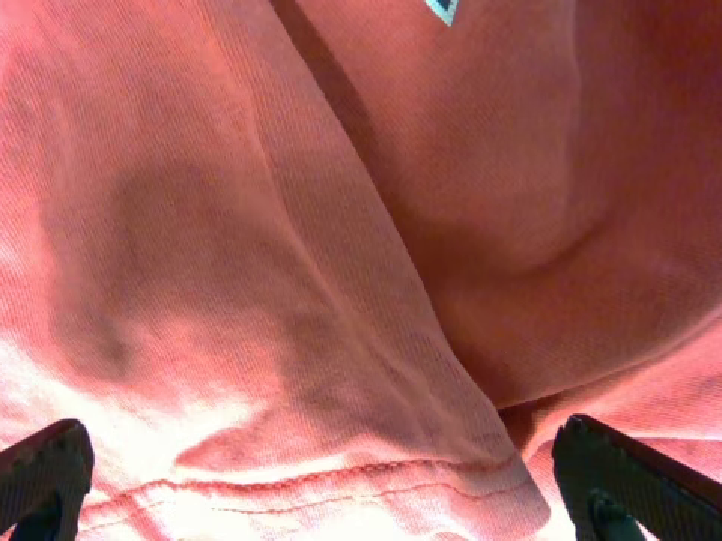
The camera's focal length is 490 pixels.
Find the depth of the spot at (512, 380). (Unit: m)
About 0.11 m.

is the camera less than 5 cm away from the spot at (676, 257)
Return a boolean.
False

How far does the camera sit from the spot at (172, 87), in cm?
9 cm from the camera.

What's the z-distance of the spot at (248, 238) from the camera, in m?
Roughly 0.10 m from the viewpoint.

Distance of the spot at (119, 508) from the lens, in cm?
Its depth is about 12 cm.

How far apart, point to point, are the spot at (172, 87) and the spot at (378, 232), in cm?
Around 5 cm.

